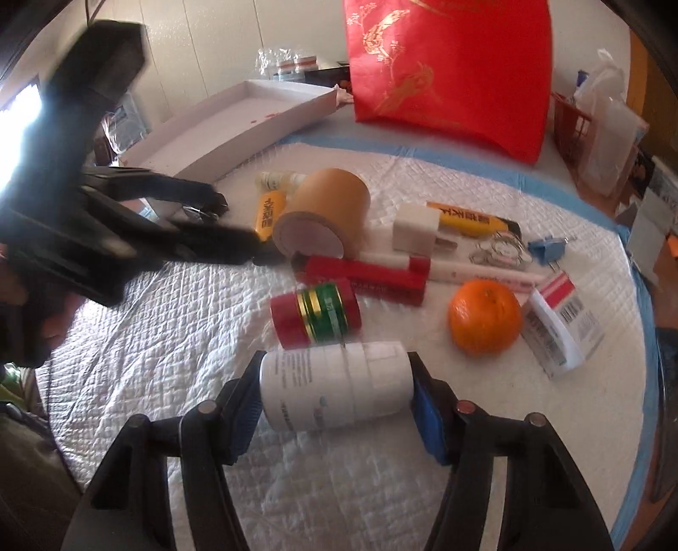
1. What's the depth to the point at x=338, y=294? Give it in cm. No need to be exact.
12
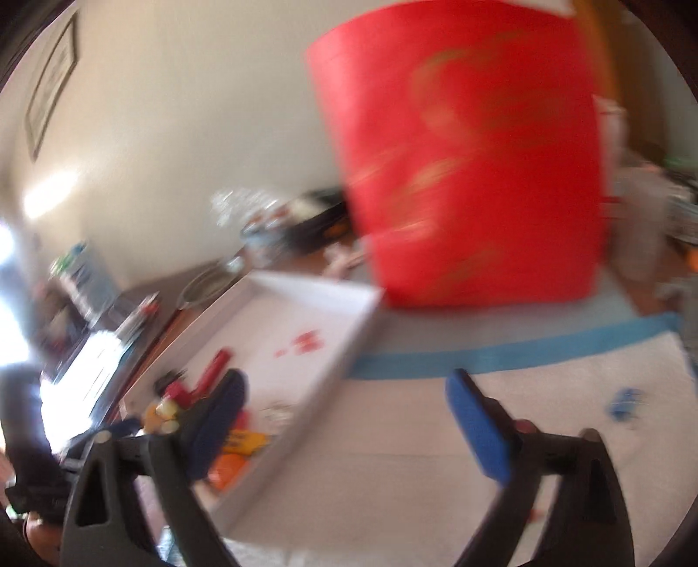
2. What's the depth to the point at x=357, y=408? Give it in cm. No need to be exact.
23
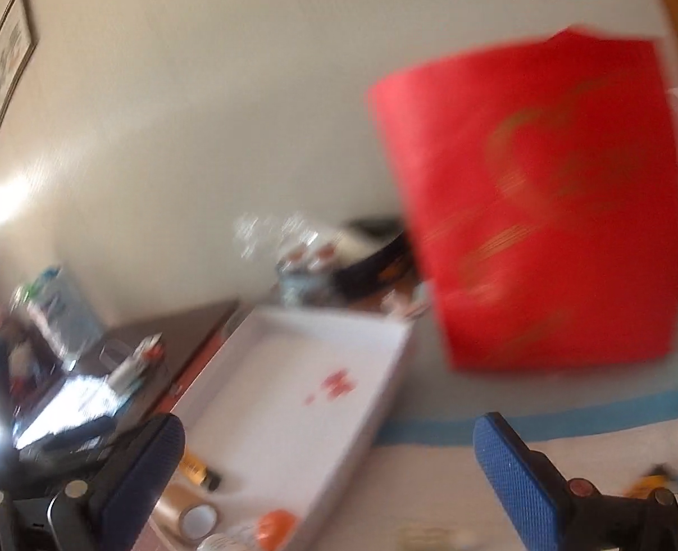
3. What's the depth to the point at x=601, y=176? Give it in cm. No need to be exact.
17
